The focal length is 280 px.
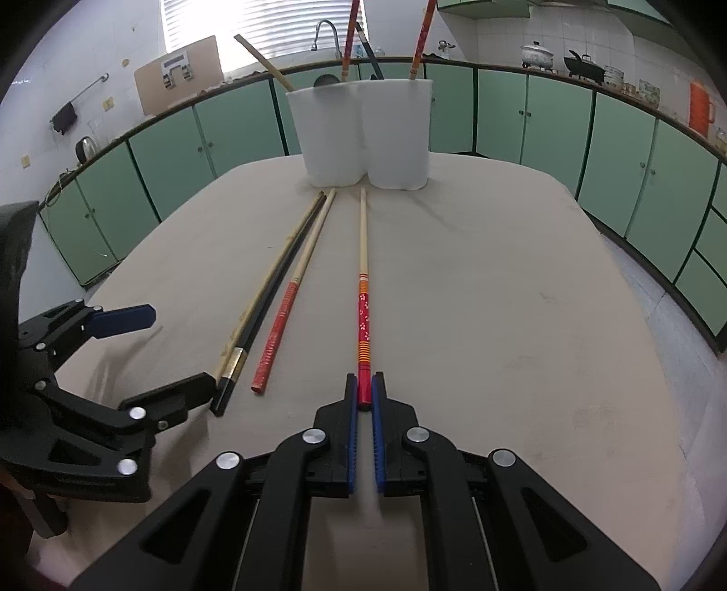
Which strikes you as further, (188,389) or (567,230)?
(567,230)

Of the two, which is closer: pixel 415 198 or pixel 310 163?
pixel 415 198

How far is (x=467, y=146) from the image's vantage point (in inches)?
68.47

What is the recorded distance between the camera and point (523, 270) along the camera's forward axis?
17.4 cm

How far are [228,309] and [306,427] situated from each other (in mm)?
105

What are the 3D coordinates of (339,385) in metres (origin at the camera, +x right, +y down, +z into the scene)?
(-0.012, 0.036, 0.132)

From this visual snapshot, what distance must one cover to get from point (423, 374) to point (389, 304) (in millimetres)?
50

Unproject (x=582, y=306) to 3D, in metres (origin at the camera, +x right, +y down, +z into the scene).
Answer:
(0.147, -0.002, 0.144)

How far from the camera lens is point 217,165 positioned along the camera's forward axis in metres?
1.26

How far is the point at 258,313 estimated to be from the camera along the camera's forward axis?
6.55 inches

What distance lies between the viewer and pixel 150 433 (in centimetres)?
7.8

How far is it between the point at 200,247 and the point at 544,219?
34.5 cm

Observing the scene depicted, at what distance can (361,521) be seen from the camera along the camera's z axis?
8.7cm

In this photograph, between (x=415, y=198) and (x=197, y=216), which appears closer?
(x=415, y=198)

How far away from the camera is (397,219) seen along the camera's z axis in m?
0.23

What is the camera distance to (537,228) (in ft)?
0.69

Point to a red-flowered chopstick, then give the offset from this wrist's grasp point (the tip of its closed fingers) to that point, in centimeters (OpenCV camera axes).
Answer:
[363, 309], offset (-0.1, -3.7, 2.9)

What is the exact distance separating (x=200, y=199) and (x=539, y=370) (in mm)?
468
